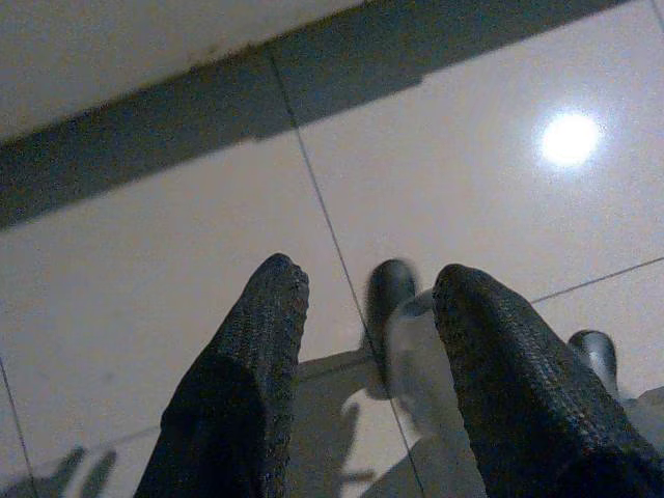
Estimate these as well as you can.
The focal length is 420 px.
Question: Camera-to-point at x=236, y=224 range?
Answer: 654 mm

Question: What depth would a depth sensor at the camera report for the point at x=285, y=111?
Answer: 652 mm

Question: What is the distance between the point at x=388, y=449 and the point at x=236, y=224, measured point to point?
Answer: 408 mm

Question: Along the viewing direction, how far away is the point at x=221, y=181?
Answer: 658 mm

Question: Camera-to-point at x=378, y=282 range?
Answer: 617 mm

Question: Distance of the point at x=249, y=40 from the lens?
Answer: 586 mm

